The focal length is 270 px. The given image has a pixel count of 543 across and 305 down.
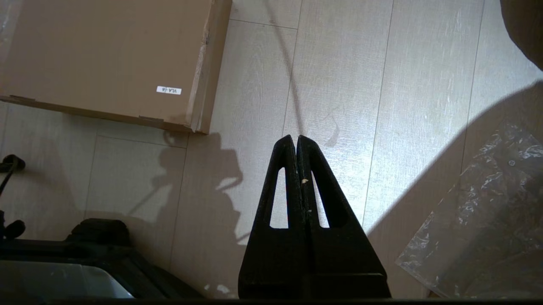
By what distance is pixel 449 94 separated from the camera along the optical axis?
545mm

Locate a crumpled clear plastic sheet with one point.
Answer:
(479,220)

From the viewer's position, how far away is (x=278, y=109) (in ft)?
1.890

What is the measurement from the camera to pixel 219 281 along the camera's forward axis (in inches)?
22.65

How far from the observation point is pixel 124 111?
446 millimetres

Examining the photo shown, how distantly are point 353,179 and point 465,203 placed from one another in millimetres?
229

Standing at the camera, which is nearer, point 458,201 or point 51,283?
point 51,283

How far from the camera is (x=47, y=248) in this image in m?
0.402

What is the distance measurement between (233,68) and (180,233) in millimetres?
367

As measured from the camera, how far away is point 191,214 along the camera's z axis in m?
0.568

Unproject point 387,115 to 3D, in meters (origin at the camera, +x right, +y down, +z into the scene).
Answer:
(0.237, -0.081, 0.560)

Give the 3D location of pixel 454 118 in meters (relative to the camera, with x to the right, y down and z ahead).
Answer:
(0.371, -0.073, 0.547)

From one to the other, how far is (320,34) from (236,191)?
0.370m

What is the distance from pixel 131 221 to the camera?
1.869ft

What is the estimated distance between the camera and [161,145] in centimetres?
56.7

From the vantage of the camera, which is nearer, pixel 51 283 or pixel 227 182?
pixel 51 283

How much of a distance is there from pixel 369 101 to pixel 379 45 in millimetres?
117

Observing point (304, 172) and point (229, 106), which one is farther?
point (229, 106)
